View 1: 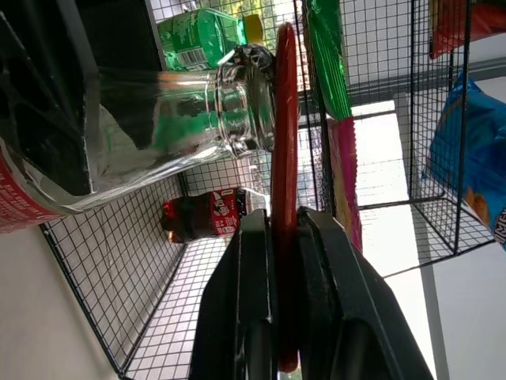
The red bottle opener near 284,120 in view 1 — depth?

81 millimeters

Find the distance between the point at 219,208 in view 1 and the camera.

380 millimeters

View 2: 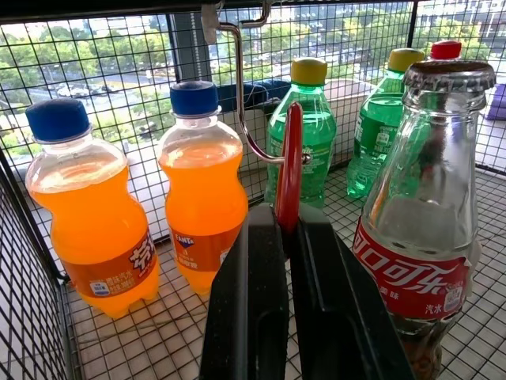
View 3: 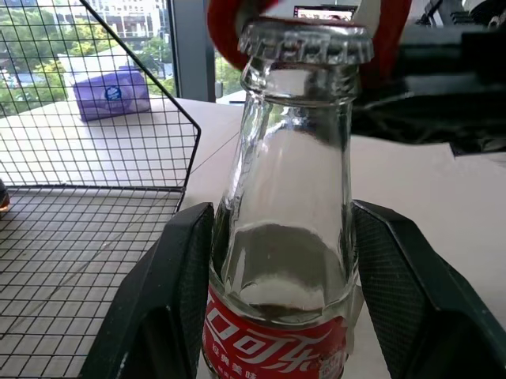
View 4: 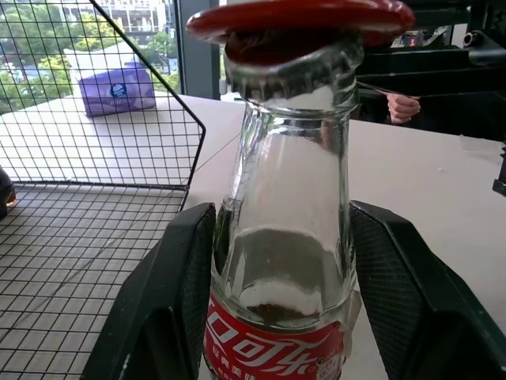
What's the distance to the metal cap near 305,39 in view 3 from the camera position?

65 millimeters

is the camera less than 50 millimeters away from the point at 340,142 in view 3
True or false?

false

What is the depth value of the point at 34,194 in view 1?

91 millimeters

